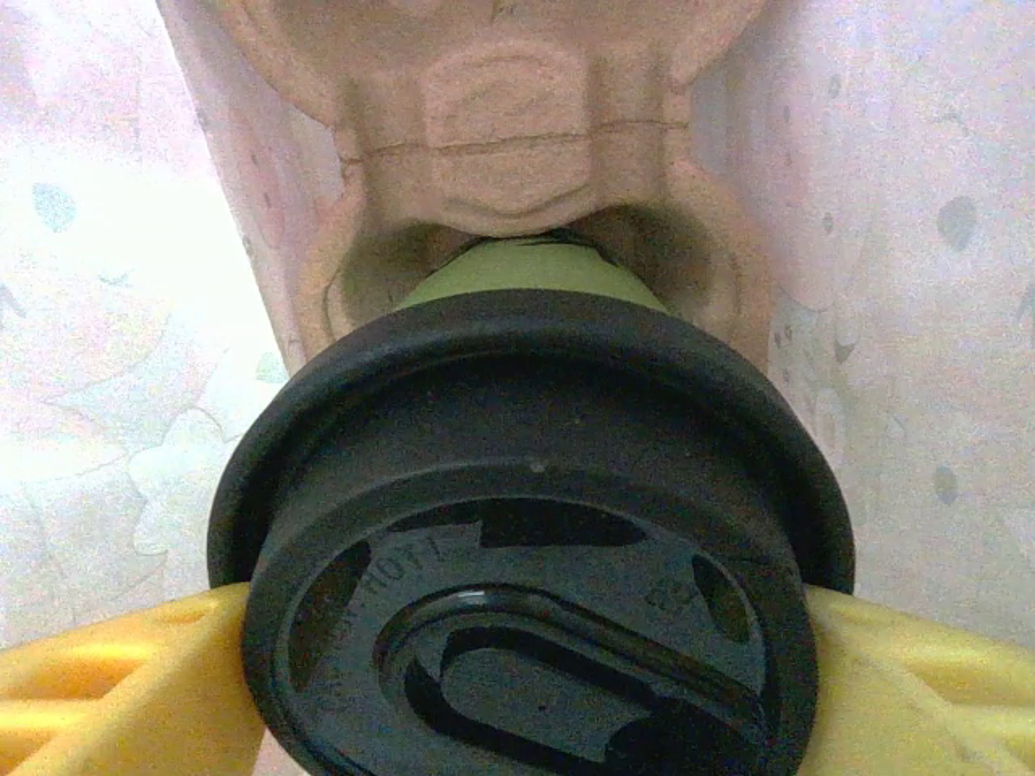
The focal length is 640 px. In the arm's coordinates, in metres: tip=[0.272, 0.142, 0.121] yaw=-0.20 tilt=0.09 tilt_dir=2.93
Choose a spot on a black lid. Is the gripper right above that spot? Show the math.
Black lid: at (534, 552)
Spot straight below the gripper: (523, 615)
Error right in the image ≈ 0.002 m
Error up in the image ≈ 0.022 m
Image right, in the arm's axes = (cos(yaw), sin(yaw)) = (cos(-0.20), sin(-0.20)) = (0.980, -0.199)
Image up, in the arm's axes = (-sin(yaw), cos(yaw)) = (0.199, 0.980)
Move = error right · image right + error up · image up = 0.002 · (0.980, -0.199) + 0.022 · (0.199, 0.980) = (0.006, 0.021) m
New position = tip + move = (0.272, 0.142) + (0.006, 0.021) = (0.278, 0.163) m
Length of the move = √(0.006² + 0.021²) = 0.022 m
Lined up (within 0.02 m)? 0.022 ≥ 0.02, so no
